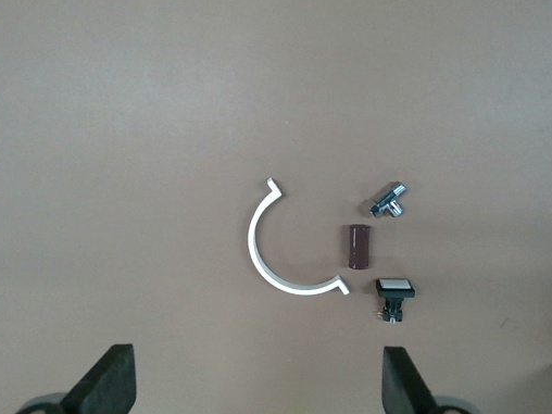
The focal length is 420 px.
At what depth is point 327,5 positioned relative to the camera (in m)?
0.57

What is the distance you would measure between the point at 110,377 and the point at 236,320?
52.6 centimetres

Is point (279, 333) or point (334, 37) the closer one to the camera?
point (334, 37)

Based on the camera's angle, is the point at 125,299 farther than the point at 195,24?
Yes

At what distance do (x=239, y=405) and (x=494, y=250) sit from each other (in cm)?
45.8

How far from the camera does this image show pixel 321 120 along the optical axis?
0.59 metres

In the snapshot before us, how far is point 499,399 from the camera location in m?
0.64

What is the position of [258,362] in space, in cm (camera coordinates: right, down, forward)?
(-2.8, 24.1, 65.0)

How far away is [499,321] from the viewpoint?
24.49 inches

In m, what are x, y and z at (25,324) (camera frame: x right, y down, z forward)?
(-0.393, 0.184, 0.662)

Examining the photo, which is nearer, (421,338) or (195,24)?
(195,24)

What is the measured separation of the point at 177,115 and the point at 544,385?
0.69 m

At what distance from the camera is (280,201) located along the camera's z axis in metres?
0.61

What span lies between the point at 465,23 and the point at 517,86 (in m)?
0.11

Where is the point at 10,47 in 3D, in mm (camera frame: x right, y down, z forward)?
(-377, -227, 603)

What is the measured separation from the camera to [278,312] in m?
0.64

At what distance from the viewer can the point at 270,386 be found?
25.79 inches

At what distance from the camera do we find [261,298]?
0.64m

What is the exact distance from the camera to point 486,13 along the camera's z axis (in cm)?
56.3

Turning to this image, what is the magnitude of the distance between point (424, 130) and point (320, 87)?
0.522 feet

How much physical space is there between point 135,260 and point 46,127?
232 millimetres
